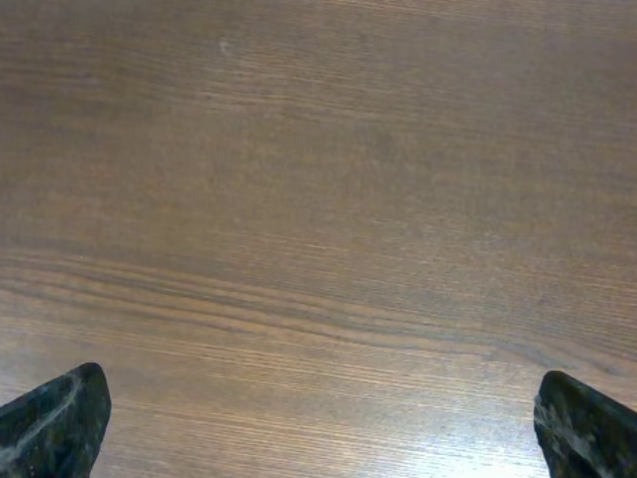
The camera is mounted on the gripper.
the point at (398, 112) to the point at (428, 402) straight line (centimeters) = 22.8
the point at (368, 205) observed depth (centimeters) = 34.7
Euclidean distance the point at (26, 337) to the point at (368, 205) (centimeters) = 28.0
the point at (428, 402) depth value (centimeters) = 33.1
range the point at (82, 307) to the point at (615, 34) (centimeters) = 48.6
measured depth of the point at (82, 307) (centimeters) = 33.9
